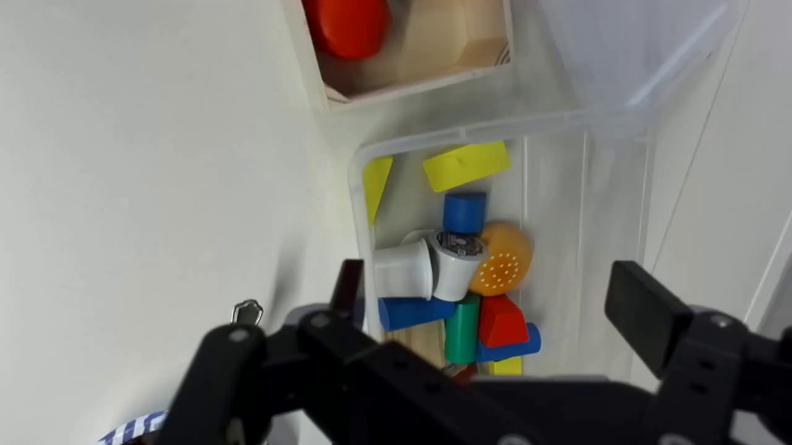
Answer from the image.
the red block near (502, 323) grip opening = 3.9 centimeters
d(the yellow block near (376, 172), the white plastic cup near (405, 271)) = 8.4 centimeters
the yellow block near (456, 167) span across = 2.9 centimeters
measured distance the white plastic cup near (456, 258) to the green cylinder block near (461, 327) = 8.1 centimeters
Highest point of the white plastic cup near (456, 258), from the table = 5.2 centimeters
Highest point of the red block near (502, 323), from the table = 4.4 centimeters
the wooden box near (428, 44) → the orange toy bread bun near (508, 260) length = 19.0 centimeters
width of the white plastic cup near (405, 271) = 4.6 centimeters
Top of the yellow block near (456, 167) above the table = 3.0 centimeters
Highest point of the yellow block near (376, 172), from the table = 3.7 centimeters
